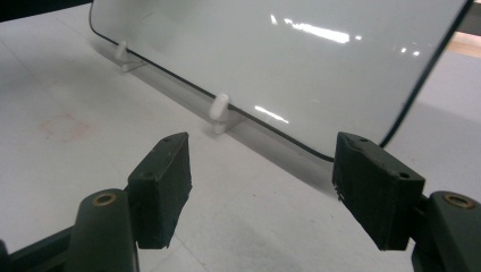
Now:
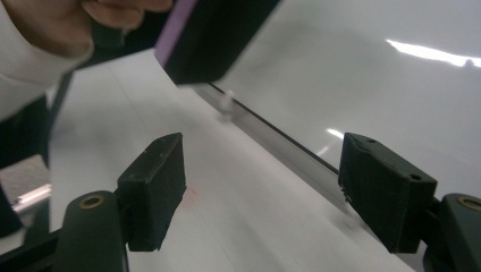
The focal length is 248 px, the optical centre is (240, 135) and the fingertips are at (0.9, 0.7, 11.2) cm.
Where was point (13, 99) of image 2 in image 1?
out of view
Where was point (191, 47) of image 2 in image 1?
out of view
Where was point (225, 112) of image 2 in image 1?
[119, 62]
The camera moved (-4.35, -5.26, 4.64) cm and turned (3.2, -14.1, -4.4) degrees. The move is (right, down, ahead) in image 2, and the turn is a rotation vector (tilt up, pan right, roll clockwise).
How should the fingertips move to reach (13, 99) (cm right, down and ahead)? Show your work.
Same point in image 1: out of view, so can't triangulate
Depth by eye ~ 24.0 cm
Right of the camera ~ -22.2 cm
Down from the camera ~ -3.6 cm
Offset = (right, down, depth) - fingertips = (-22.2, -3.6, 24.0) - (0.9, 0.7, 11.2) = (-23.1, -4.3, 12.8) cm
Would closing now pinch that exact spot? no
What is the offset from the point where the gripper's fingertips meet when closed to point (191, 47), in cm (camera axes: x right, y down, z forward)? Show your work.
Same point in image 1: out of view, so can't triangulate
Depth by eye ~ 14.5 cm
Right of the camera = (x - centre x) * depth / focal length = (191 - 240) * 14.5 / 248 = -2.9 cm
Down from the camera = (y - centre y) * depth / focal length = (47 - 135) * 14.5 / 248 = -5.1 cm
Offset = (right, down, depth) - fingertips = (-2.9, -5.1, 14.5) - (0.9, 0.7, 11.2) = (-3.8, -5.8, 3.3) cm
Would closing now pinch that exact spot? no
